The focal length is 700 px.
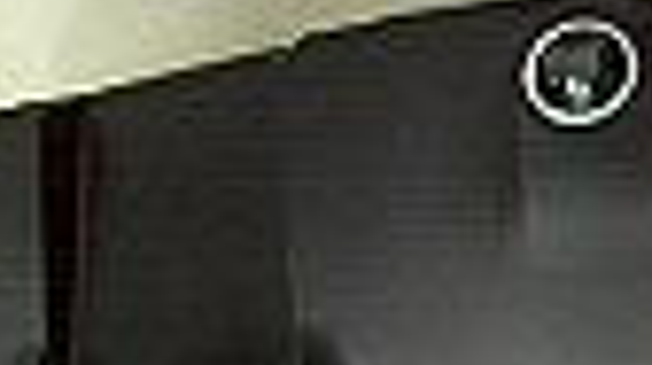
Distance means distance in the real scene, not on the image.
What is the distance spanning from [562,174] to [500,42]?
0.254 ft

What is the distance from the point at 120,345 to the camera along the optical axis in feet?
1.61

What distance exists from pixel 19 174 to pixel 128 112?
92 mm

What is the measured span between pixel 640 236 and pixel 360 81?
17.0cm

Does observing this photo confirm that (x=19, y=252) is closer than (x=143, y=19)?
Yes

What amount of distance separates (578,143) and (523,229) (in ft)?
0.17

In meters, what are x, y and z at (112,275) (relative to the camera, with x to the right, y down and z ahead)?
(-0.156, 0.069, 0.505)

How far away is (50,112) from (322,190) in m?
0.24

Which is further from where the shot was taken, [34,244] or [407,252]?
[34,244]

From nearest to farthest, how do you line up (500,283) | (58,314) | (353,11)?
(500,283)
(58,314)
(353,11)

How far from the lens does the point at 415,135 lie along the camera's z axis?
15.62 inches

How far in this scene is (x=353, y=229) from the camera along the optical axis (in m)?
0.40

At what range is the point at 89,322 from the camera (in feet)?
1.65

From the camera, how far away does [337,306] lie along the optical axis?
1.304 feet

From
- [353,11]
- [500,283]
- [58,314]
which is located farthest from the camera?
[353,11]

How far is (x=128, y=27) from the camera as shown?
31.06 inches

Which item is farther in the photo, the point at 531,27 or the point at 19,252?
the point at 19,252

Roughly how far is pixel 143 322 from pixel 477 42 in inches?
11.40

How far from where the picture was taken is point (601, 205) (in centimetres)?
36.4

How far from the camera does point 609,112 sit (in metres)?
0.36

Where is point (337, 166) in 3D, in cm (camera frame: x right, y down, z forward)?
(0.7, -0.9, 40.9)

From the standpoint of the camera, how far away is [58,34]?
2.689 ft

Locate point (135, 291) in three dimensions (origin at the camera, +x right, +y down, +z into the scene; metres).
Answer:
(-0.136, 0.078, 0.494)
